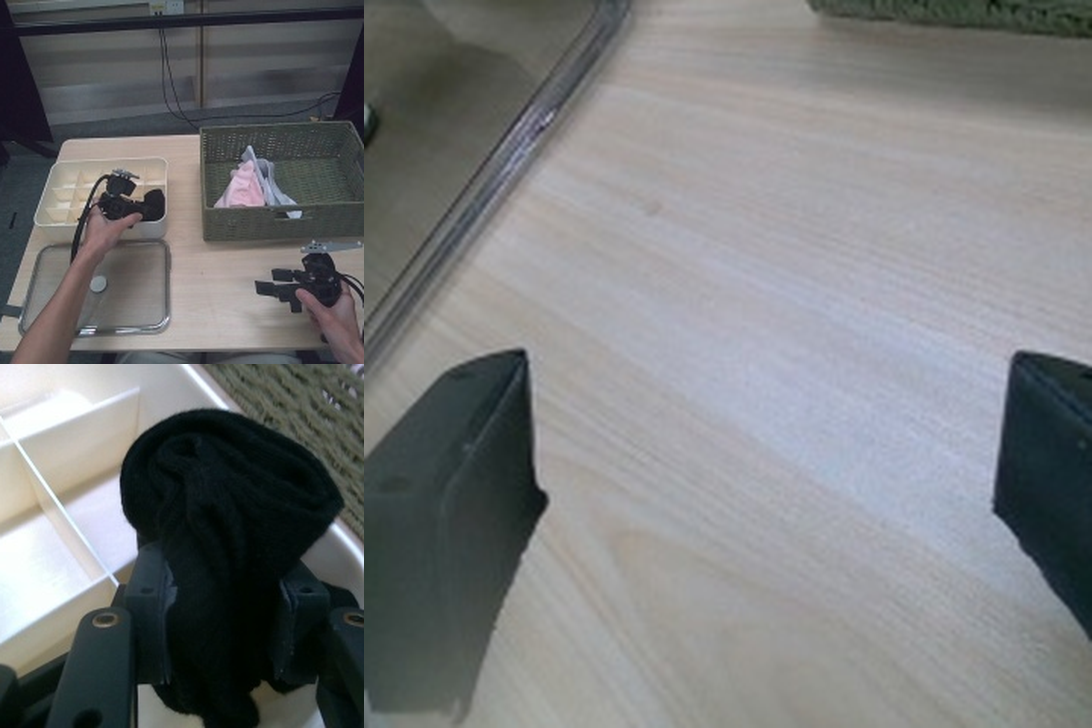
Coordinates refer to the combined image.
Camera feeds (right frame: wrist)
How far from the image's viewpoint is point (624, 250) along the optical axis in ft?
0.734

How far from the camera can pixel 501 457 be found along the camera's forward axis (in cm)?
8.7

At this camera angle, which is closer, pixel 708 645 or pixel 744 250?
pixel 708 645

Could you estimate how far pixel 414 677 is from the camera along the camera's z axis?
7.2 centimetres

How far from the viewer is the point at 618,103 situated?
26.3cm

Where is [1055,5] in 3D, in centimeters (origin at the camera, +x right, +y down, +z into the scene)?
(7.4, -8.2, 17.3)

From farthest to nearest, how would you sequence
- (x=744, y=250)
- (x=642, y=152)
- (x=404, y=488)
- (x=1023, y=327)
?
(x=642, y=152) > (x=744, y=250) > (x=1023, y=327) > (x=404, y=488)

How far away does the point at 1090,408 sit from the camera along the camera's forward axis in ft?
0.268

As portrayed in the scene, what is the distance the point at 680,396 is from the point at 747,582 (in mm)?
50

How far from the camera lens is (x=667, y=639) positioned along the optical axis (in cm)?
16.0

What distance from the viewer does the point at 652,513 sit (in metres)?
0.176

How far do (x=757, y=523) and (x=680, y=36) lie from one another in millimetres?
180

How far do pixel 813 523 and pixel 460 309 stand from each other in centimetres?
15.3

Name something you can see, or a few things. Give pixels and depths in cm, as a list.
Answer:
- lid (414, 145): 32.2 cm

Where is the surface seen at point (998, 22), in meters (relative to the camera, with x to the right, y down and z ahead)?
(0.067, -0.084, 0.188)

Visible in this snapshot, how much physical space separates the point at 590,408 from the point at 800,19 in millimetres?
135

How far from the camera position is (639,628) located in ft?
0.538

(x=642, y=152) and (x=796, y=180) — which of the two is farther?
(x=642, y=152)
